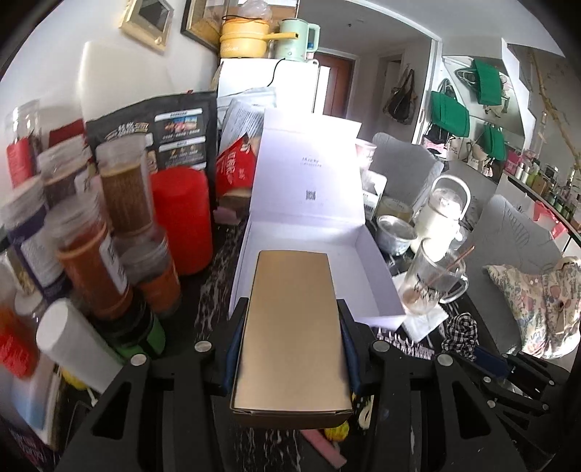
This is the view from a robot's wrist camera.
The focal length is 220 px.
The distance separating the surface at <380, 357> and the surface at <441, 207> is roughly 16.6 inches.
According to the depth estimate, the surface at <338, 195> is 16.7 inches from the camera.
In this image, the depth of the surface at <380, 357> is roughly 2.7 inches.
